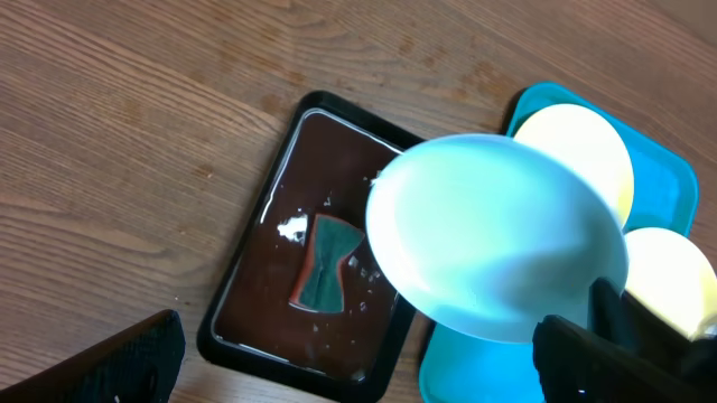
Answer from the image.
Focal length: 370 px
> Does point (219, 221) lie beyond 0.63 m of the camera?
Nope
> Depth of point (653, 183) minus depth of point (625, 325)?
Approximately 0.275 m.
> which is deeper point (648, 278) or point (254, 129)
It would be point (648, 278).
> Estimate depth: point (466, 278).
I'd estimate 0.298 m.
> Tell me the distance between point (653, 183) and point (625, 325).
About 0.379 m, straight-line.
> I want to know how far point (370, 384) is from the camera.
Approximately 0.379 m.
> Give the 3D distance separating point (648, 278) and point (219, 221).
0.541 m or so.
